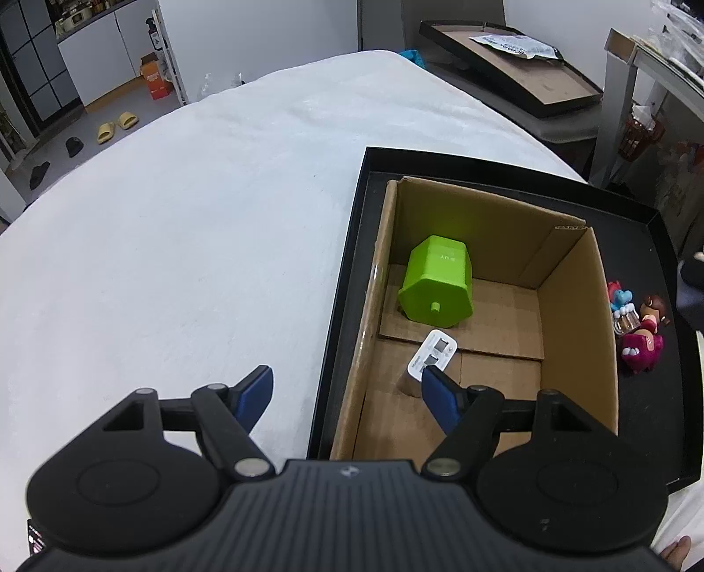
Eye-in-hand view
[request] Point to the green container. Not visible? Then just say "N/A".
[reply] (438, 282)
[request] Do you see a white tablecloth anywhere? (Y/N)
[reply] Y.
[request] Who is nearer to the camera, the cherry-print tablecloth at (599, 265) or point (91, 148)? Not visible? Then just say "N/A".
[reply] N/A
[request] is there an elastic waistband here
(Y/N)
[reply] N.
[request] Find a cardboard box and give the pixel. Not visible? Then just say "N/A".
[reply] (572, 317)
